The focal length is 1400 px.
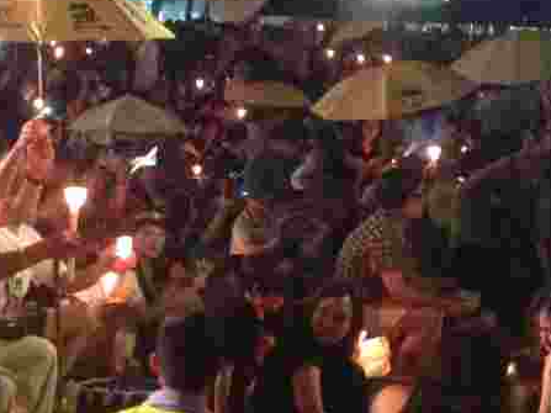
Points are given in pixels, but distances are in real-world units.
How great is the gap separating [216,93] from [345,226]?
7.31m

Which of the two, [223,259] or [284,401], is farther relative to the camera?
[223,259]

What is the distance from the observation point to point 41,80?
750cm

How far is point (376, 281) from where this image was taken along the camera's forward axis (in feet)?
24.2

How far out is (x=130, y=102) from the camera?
449 inches

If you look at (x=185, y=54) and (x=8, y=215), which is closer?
(x=8, y=215)

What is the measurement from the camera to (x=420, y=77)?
33.6 feet

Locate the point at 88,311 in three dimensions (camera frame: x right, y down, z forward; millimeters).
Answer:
(-1040, 583, 7722)

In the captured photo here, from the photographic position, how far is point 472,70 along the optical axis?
11.8m

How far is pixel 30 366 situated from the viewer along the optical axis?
20.1 ft

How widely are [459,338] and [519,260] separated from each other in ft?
13.5

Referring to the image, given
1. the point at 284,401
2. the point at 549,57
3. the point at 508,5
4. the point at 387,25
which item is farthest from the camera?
the point at 387,25

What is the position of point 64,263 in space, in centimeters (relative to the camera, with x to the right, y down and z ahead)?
(-118, 32, 777)

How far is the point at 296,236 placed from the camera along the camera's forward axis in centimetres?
818

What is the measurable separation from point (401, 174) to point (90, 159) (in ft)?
10.6

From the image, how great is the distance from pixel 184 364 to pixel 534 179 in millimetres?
5712

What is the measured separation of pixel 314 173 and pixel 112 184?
4.72ft

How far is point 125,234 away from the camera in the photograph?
774cm

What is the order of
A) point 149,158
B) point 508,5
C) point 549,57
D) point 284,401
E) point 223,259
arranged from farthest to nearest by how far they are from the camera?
point 508,5 > point 549,57 > point 149,158 > point 223,259 > point 284,401

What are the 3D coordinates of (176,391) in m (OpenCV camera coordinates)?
(-0.29, 0.54, 4.09)

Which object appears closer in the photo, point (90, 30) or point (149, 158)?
point (90, 30)

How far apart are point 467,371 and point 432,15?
55.2ft

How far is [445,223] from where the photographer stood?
9.14m
